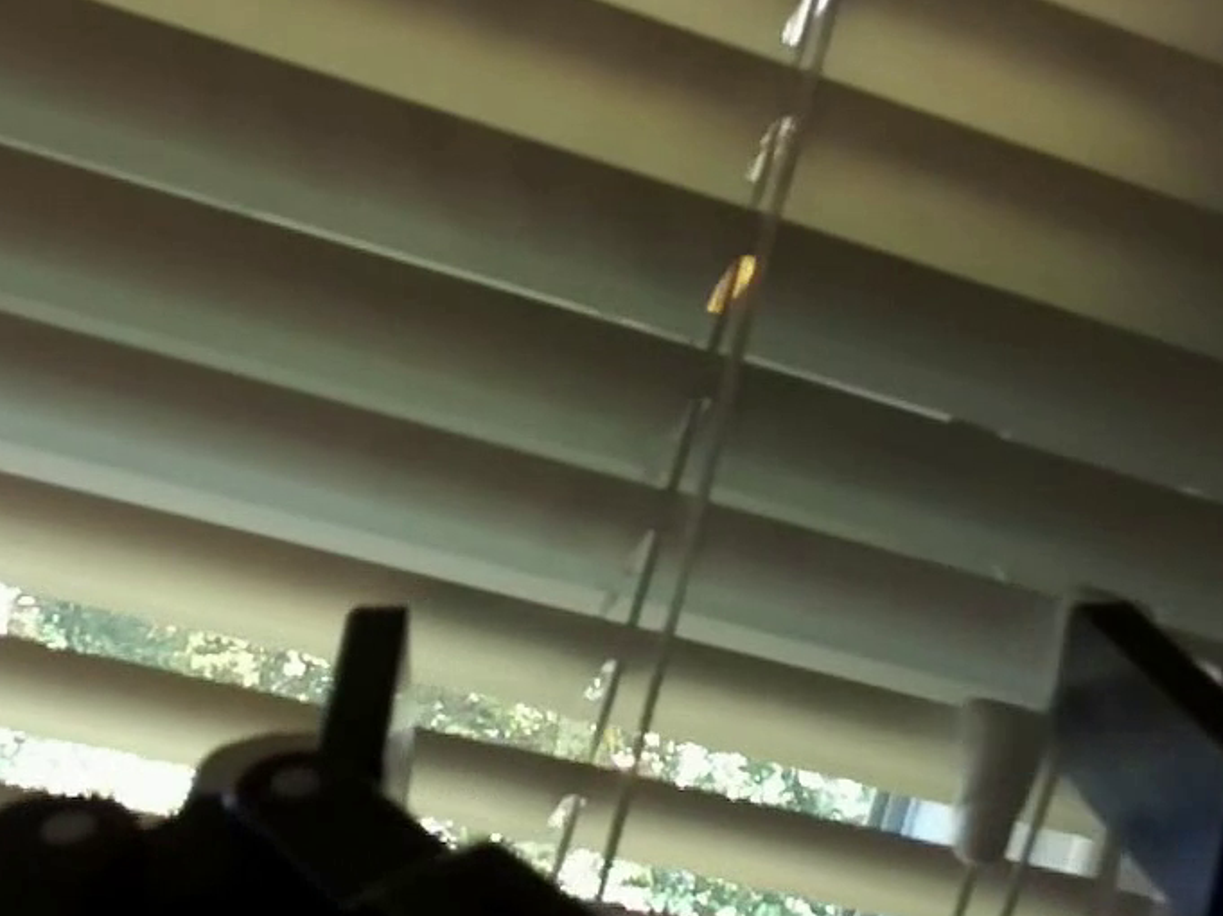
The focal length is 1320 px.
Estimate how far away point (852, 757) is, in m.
0.200
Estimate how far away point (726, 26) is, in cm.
18.2
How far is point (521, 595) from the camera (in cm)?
18.6
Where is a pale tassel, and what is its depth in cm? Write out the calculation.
Location: (997, 778)
Edges: (995, 862), (1005, 702)
Apparent span = sqrt((1005 - 995)^2 + (862 - 702)^2) = 160 px
Real span ≈ 2.6 cm
Depth = focal length * real span / apparent span = 1320 * 2.6 / 160 = 21.4 cm
